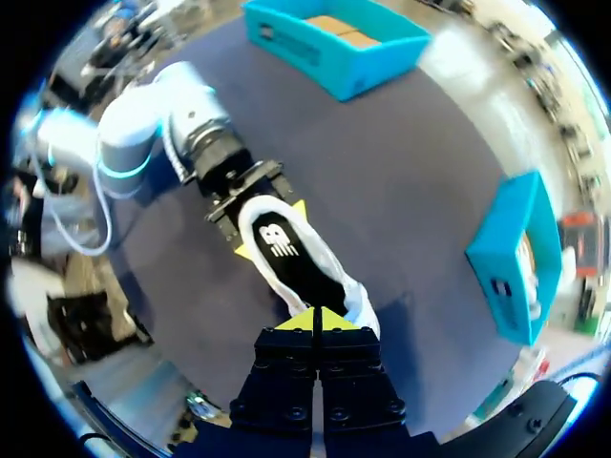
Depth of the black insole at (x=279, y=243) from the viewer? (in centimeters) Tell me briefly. Along the camera's viewing axis, the black insole at (x=279, y=243) is 27.8 centimeters out.
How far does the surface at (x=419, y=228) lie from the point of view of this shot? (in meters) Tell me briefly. From the viewpoint of this photo, the surface at (x=419, y=228) is 0.346 meters away.
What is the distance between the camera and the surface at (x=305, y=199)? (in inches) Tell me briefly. In camera coordinates, the surface at (x=305, y=199) has a depth of 13.0 inches.
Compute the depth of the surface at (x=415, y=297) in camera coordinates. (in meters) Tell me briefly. Seen from the camera, the surface at (x=415, y=297) lies at a depth of 0.339 meters.
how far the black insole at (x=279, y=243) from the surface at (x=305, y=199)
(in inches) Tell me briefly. The Euclidean distance from the black insole at (x=279, y=243) to the surface at (x=305, y=199) measures 3.7 inches.
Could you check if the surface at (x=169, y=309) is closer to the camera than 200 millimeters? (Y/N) N.
